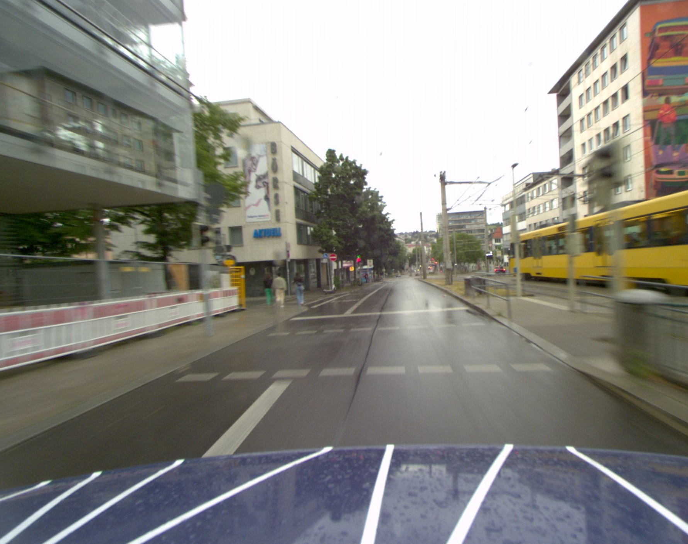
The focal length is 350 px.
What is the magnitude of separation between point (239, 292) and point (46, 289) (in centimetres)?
1009

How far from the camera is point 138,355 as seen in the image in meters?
9.23

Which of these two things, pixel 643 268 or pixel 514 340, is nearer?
pixel 514 340

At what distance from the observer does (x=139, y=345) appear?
9.52 meters

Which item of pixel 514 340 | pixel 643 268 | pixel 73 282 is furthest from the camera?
pixel 73 282

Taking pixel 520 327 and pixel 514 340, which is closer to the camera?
pixel 514 340

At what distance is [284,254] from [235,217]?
4948 mm

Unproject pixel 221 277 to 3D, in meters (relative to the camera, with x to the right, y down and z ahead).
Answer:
(-4.90, 0.22, 15.30)

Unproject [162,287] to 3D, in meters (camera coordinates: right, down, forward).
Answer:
(-10.72, 0.91, 23.05)

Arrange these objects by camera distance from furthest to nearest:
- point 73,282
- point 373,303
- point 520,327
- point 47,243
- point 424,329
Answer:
point 47,243 > point 73,282 > point 373,303 > point 424,329 > point 520,327

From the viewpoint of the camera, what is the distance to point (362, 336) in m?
8.63

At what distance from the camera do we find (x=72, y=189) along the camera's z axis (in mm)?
11830

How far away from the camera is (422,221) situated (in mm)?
50257

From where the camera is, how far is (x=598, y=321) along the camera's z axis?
27.5 feet

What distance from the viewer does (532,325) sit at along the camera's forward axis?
28.2ft

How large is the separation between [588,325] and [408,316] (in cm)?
566

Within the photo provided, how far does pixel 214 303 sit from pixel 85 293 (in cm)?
948

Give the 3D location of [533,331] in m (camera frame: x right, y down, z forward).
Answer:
(4.60, 1.44, 7.91)

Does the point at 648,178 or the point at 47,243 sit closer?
the point at 47,243

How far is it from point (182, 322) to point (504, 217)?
74424 mm

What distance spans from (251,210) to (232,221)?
1729mm

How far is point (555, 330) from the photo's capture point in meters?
7.86

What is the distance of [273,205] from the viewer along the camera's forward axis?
2820 cm
